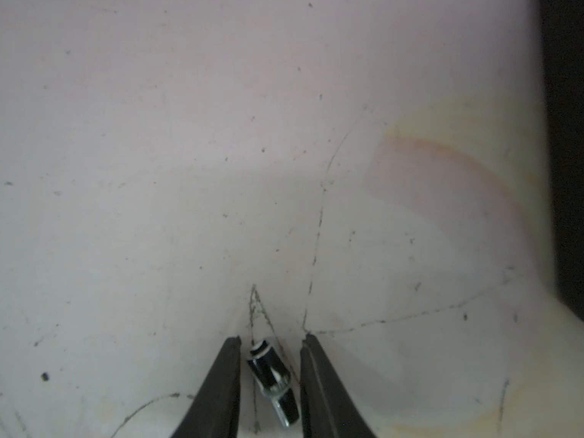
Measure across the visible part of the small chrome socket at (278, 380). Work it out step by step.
Real span ≈ 1.2 cm
Edge pixels: (261, 391), (290, 374)
Span in pixels = √((290 − 261)² + (391 − 374)²) = 34 px
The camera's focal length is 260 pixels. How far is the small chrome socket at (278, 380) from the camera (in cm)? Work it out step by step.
Depth = focal length × real span / span in pixels = 260 × 1.2 / 34 = 9.2 cm
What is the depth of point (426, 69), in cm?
10.9
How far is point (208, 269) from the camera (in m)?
0.102
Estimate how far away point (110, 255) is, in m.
0.101
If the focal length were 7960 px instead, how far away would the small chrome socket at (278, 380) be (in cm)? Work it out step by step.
Depth = focal length × real span / span in pixels = 7960 × 1.2 / 34 = 280.9 cm
